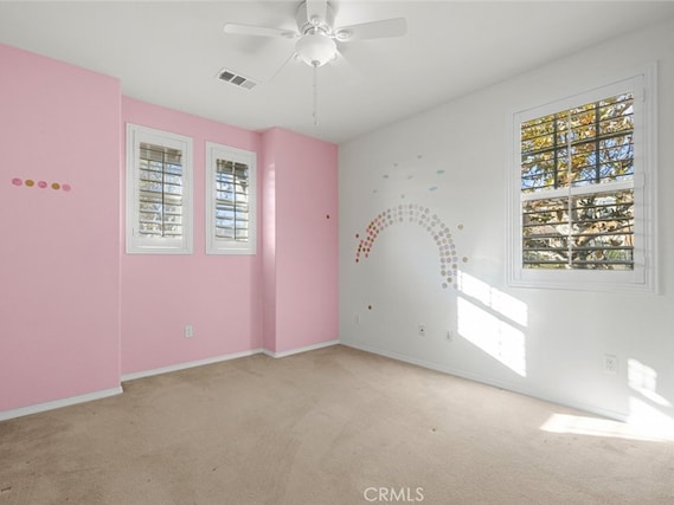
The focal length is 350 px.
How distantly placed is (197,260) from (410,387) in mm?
2474

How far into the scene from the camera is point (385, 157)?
13.5 feet

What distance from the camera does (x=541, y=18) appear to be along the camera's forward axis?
2.30m

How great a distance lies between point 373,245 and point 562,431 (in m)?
2.50

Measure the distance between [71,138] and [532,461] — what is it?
3.86 m

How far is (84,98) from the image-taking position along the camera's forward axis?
274cm

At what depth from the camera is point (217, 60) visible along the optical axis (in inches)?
105

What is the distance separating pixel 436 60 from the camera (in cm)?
274

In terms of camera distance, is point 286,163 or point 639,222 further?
point 286,163

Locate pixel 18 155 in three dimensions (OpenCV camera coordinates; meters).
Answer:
(-2.33, -0.71, 2.46)

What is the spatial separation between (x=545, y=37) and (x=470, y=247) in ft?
5.51

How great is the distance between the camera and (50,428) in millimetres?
2277

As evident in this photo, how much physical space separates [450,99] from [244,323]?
10.6 feet

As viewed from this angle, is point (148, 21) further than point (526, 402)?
No

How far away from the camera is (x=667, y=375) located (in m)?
2.35

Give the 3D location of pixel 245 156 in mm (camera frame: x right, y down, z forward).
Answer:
(-1085, -1135, 4109)

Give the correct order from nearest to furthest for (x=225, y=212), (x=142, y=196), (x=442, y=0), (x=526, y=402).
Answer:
(x=442, y=0) < (x=526, y=402) < (x=142, y=196) < (x=225, y=212)

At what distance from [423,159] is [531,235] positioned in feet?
4.36

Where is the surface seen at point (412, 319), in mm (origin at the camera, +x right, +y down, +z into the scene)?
(809, 727, 3820)

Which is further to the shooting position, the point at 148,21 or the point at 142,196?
the point at 142,196

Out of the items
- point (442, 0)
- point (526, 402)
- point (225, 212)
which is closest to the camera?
point (442, 0)

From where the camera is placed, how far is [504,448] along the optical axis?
2139 millimetres

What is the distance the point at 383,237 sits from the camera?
4149mm
